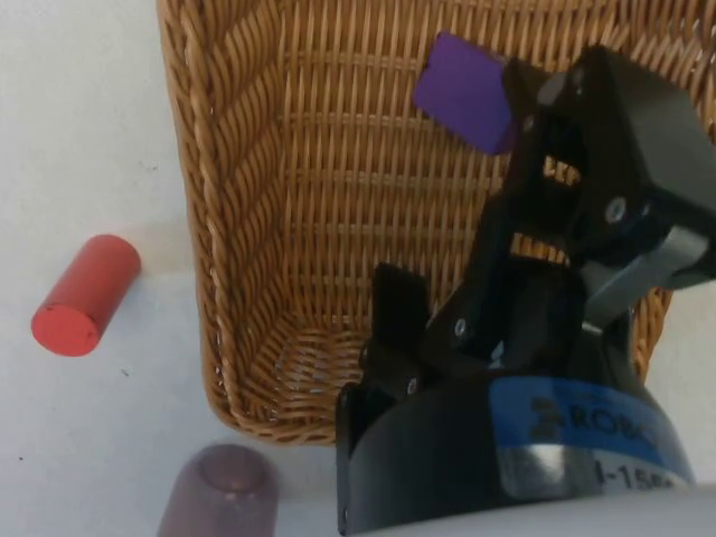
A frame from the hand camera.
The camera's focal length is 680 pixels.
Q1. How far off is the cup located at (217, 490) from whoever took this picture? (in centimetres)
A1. 39.9 cm

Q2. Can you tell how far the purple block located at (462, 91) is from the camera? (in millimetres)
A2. 254 mm

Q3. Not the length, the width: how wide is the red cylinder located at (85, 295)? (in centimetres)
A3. 2.8 cm

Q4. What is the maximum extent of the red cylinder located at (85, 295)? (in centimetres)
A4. 6.6 cm

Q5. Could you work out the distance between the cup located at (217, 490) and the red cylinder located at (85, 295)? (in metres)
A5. 0.156 m

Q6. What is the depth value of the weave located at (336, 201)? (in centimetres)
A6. 30.7 cm

